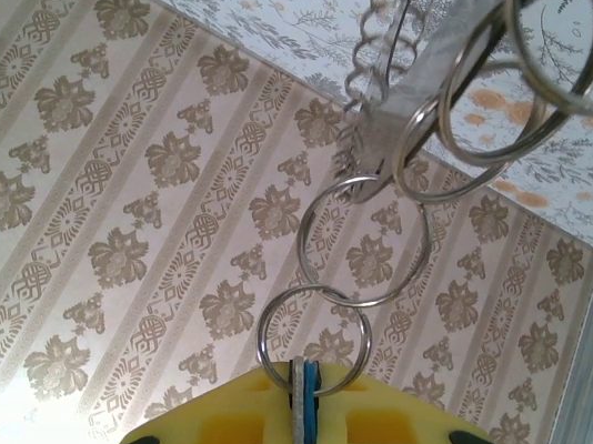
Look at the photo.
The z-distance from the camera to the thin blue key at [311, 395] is 7.5 cm.
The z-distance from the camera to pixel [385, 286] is 57.6 cm.
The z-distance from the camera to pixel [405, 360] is 57.0 cm.
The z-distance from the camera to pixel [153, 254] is 51.5 cm.
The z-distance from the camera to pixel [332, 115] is 58.9 cm.
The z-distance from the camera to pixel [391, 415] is 7.1 cm.
